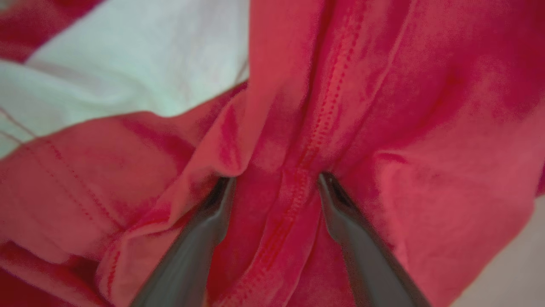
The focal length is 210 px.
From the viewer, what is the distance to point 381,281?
0.059 m
